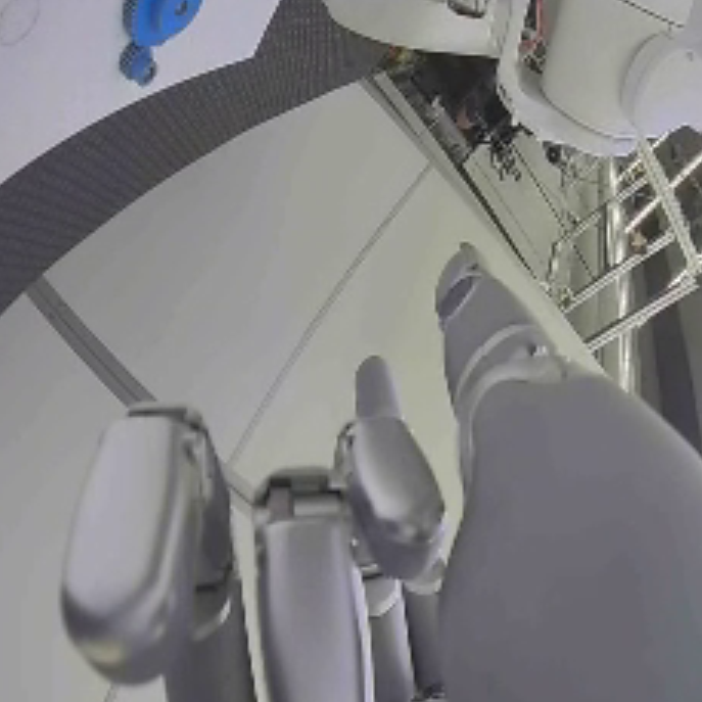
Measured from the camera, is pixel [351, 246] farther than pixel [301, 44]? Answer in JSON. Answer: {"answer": true}
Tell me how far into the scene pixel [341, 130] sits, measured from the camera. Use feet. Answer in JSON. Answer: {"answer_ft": 4.1}
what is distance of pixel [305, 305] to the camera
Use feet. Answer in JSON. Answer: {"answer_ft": 4.3}
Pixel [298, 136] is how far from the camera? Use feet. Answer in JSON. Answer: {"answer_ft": 4.0}
